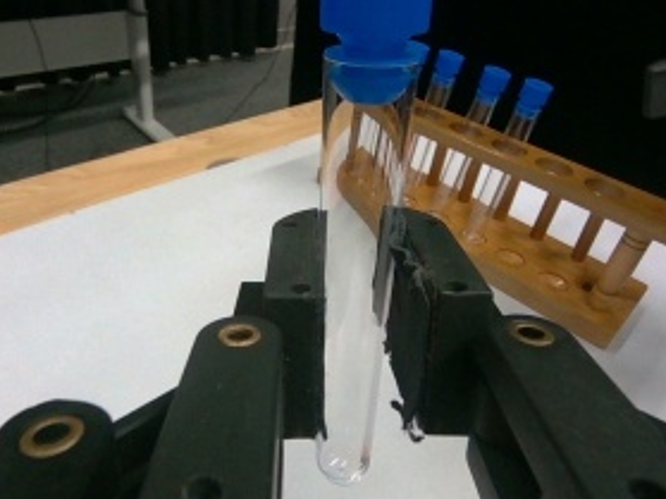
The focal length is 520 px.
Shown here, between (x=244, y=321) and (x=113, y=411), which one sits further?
(x=113, y=411)

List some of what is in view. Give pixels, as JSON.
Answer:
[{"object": "clear test tube", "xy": [356, 261]}, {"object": "wooden rack", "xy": [528, 220]}]

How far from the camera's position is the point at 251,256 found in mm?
344

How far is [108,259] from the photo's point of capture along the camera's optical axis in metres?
0.323

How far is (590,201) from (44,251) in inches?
12.92

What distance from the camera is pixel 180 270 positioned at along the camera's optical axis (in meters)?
0.323

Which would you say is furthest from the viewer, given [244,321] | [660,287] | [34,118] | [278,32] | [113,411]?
[278,32]

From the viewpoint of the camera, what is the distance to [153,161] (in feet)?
1.531

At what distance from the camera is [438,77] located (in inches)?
13.37

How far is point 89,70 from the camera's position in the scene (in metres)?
2.022

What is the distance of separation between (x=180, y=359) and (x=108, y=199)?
0.199 meters

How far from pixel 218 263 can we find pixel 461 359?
272 millimetres

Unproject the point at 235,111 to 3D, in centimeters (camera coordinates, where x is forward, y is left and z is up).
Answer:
(203.2, 39.0, 55.1)

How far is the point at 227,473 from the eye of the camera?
50mm

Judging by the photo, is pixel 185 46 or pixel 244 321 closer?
pixel 244 321

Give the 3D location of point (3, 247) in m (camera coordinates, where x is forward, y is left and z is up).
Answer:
(0.317, 0.209, 0.001)

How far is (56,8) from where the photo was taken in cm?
172.1

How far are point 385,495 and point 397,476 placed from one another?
0.44 inches
